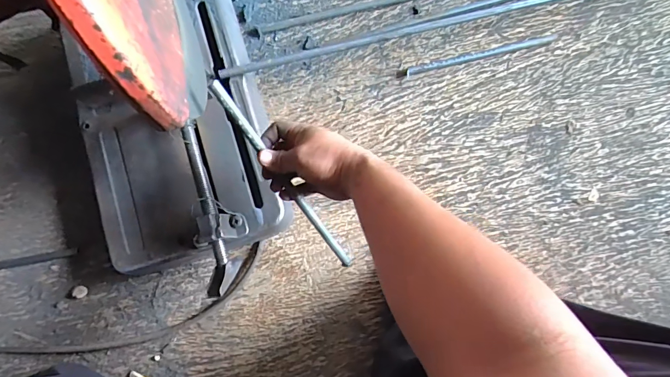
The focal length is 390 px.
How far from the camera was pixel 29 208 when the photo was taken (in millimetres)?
607

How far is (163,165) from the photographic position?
54.7cm

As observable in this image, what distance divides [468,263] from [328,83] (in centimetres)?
45.6

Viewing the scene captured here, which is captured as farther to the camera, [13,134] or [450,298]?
[13,134]

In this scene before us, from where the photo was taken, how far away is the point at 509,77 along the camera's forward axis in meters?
0.634

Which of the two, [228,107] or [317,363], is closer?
[228,107]

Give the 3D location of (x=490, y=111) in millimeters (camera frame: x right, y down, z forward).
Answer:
(252, -125, 626)

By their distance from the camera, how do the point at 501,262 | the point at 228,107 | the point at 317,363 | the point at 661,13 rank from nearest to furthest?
the point at 501,262, the point at 228,107, the point at 317,363, the point at 661,13

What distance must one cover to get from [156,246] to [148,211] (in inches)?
1.99

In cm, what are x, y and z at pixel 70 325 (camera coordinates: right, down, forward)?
(-40.3, 20.8, 58.6)

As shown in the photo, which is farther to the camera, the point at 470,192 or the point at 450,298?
the point at 470,192

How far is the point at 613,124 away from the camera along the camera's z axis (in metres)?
0.618

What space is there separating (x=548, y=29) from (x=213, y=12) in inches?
21.38

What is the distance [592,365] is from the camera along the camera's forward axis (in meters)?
0.195

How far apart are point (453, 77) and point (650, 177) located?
0.344 metres

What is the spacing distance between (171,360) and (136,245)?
0.615ft

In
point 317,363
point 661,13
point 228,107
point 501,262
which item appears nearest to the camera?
point 501,262

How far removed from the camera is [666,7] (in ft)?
2.127

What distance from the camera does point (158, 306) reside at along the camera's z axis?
1.930 ft

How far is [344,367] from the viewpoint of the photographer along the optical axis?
1.883ft

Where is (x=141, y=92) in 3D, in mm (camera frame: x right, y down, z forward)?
(-127, -63, 254)

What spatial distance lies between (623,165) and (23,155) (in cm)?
95.8

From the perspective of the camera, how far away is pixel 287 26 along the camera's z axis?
65.2 centimetres
